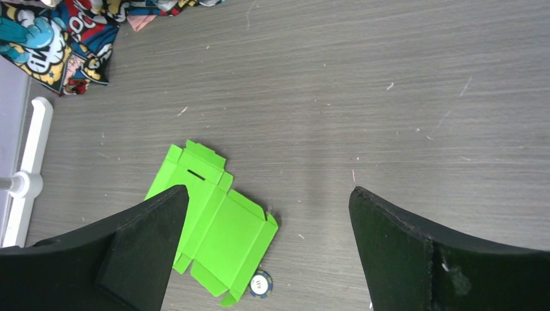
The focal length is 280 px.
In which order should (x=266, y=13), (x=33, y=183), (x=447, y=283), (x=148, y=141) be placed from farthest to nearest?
(x=33, y=183)
(x=148, y=141)
(x=266, y=13)
(x=447, y=283)

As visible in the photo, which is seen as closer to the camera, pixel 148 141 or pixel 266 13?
pixel 266 13

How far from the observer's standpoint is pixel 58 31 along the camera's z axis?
0.577 metres

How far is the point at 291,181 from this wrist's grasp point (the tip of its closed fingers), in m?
0.272

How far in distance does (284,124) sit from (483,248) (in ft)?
1.238

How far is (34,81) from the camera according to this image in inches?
25.24

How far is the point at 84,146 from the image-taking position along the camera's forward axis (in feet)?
1.845

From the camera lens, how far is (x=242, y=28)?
0.484 m

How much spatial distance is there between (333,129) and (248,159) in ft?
0.457

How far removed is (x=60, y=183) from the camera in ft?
1.867

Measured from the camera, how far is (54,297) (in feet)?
0.201

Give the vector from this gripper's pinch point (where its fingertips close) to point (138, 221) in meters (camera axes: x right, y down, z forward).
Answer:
(-0.043, 0.004, -0.052)

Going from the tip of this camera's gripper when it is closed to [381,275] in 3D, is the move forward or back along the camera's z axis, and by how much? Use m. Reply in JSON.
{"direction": "back", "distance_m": 0.041}

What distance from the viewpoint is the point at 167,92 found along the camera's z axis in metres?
0.515

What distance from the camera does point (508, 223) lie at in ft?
1.080

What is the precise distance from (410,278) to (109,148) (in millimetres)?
581

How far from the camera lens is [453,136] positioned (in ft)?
1.180

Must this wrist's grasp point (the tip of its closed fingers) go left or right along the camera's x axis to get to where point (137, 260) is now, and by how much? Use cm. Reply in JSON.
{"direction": "left", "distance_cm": 4.3}

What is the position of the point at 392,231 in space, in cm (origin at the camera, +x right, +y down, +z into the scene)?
(4.2, 2.5, 9.8)

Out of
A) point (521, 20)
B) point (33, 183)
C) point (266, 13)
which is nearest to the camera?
point (521, 20)

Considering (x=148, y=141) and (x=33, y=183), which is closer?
(x=148, y=141)

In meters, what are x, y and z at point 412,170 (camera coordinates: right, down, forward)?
(0.187, 0.016, 0.369)

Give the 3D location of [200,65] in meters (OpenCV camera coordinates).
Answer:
(-0.126, -0.167, 0.499)

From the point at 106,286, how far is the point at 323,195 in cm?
34.5

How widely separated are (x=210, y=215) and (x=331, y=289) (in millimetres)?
212

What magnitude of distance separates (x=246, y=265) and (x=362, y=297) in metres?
0.164

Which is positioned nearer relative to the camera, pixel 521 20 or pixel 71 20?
pixel 521 20
